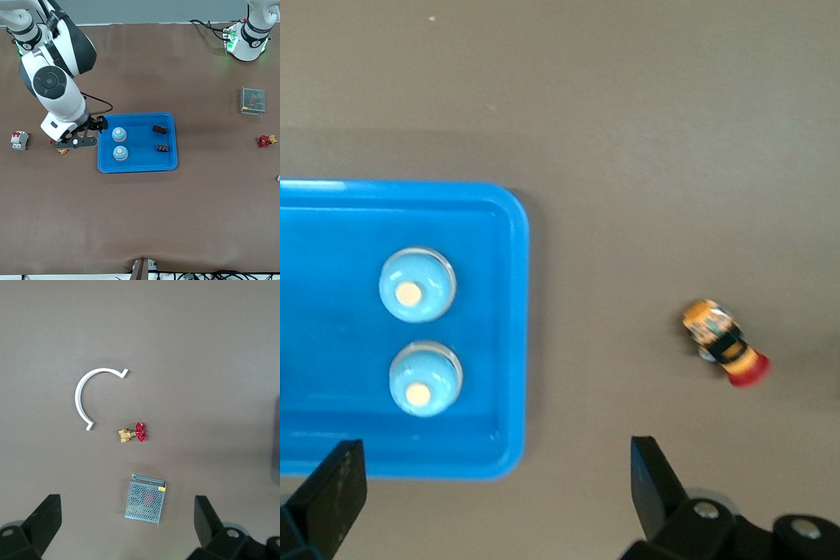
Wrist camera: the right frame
Relative to my gripper, is the orange-and-red push button at <722, 343> on the left or the right? Tell me briefly.
I'm going with right.
If we only count the gripper's forward direction, how far is the orange-and-red push button at <722, 343> from the fingertips? Report lengths in centimetres. Tell me briefly.
22 cm forward.
